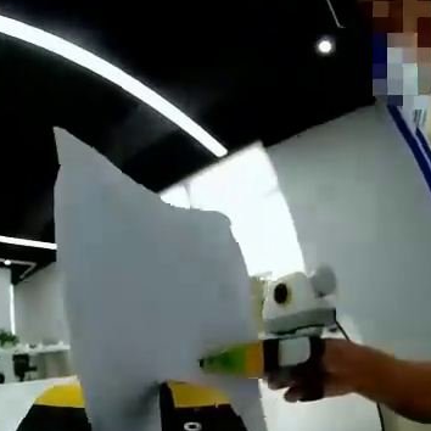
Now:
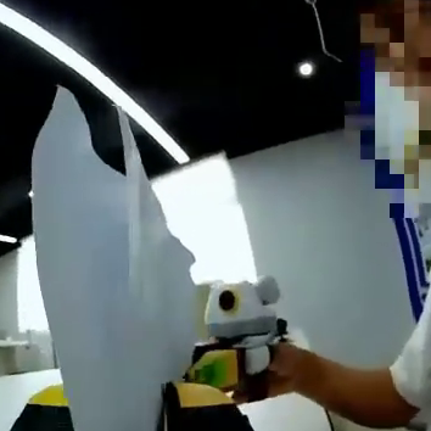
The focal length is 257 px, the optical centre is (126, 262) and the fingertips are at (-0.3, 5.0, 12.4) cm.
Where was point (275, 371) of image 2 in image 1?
[325, 365]
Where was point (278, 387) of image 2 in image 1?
[330, 383]
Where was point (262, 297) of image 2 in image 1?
[317, 289]
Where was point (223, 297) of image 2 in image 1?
[277, 291]
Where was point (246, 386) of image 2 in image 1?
[301, 382]
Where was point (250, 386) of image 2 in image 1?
[304, 382]
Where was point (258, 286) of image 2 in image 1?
[313, 278]
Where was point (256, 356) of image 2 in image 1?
[291, 347]
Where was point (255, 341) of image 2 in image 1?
[302, 333]
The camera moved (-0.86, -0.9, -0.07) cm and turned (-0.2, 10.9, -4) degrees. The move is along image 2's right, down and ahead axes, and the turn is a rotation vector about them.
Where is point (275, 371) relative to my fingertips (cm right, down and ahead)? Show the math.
Same point in image 1: (325, 365)
Lens distortion: too large to triangulate
Depth by eye: about 25.1 cm
Right of the camera: about 18.0 cm
Down from the camera: about 13.2 cm
From the fingertips = (right, down, depth) - fingertips = (18.0, 13.2, 25.1) - (-0.3, 5.0, 12.4) = (18.3, 8.2, 12.7) cm
Is that point where the fingertips would close? no
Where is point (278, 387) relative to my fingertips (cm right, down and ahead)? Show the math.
Same point in image 1: (330, 383)
Lens distortion: too large to triangulate
Depth by eye: about 25.1 cm
Right of the camera: about 18.9 cm
Down from the camera: about 15.6 cm
From the fingertips = (right, down, depth) - fingertips = (18.9, 15.6, 25.1) - (-0.3, 5.0, 12.4) = (19.2, 10.6, 12.7) cm
Is that point where the fingertips would close? no
